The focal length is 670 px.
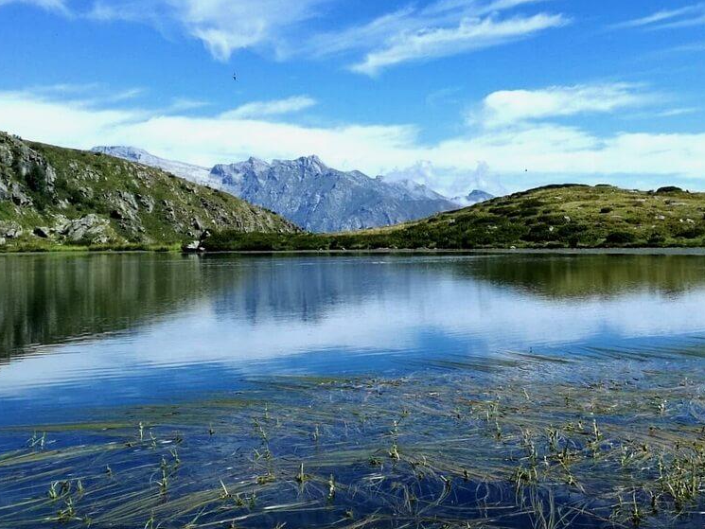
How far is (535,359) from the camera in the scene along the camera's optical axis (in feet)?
107

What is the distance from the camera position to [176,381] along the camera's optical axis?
30145mm

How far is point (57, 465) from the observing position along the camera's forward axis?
63.6ft

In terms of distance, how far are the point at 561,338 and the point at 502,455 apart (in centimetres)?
2142

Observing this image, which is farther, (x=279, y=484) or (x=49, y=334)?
(x=49, y=334)

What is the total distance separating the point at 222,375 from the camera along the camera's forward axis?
1230 inches

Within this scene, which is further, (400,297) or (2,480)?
(400,297)

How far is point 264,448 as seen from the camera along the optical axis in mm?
20194

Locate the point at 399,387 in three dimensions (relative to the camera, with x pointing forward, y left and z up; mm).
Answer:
(27530, -1941, -4966)

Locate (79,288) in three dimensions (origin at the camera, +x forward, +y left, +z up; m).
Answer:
(81.68, 32.12, -2.75)

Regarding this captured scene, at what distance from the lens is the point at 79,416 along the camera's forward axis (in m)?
24.6

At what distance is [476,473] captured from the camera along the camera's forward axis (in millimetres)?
17309

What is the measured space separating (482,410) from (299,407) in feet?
21.5

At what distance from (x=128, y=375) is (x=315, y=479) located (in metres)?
17.1

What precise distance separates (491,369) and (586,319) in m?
18.1

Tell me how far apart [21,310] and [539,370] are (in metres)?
45.5

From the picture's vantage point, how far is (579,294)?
61.5 m

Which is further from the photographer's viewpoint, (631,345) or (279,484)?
(631,345)

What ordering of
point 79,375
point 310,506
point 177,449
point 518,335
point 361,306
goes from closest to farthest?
point 310,506
point 177,449
point 79,375
point 518,335
point 361,306

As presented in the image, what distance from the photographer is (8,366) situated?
113ft

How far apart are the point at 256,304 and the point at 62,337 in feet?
64.8

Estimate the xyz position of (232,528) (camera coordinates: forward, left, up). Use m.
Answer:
(14.55, 2.49, -5.50)

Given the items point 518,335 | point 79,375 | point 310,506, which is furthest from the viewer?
point 518,335
